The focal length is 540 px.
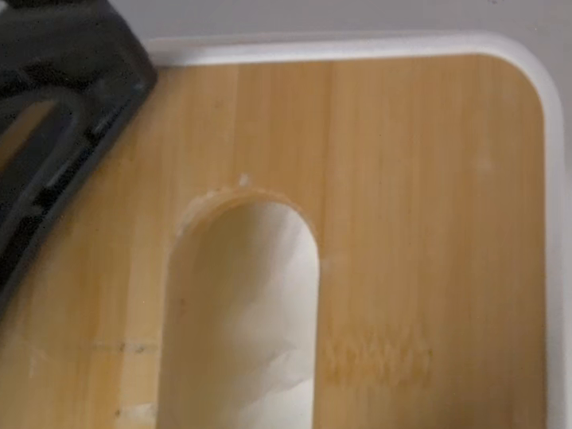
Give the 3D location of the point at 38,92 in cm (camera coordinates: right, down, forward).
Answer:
(-3.5, -1.7, 9.7)

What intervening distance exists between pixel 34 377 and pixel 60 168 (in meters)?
0.035

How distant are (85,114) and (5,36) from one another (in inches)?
0.66

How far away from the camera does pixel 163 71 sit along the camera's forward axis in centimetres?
11.6

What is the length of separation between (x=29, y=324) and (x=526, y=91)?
97mm

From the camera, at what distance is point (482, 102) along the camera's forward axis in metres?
0.094

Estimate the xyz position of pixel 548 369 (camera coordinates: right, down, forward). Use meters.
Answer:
(0.044, 0.024, 0.081)

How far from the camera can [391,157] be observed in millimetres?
100

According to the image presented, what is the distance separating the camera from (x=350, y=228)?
0.100 metres

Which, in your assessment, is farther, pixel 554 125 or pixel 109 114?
pixel 109 114

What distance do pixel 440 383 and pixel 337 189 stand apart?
0.038 metres

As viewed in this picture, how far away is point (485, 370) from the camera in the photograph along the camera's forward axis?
0.085 meters

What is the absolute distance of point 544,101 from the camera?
9.0cm

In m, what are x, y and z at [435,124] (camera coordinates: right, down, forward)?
(0.028, -0.016, 0.097)

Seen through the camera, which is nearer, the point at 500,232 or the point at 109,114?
the point at 500,232

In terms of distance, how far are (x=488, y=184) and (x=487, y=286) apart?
17 mm

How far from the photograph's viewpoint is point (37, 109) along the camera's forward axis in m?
0.111

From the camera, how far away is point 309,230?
0.111 meters

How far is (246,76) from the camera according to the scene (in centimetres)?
11.2

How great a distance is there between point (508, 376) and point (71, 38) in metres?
0.085
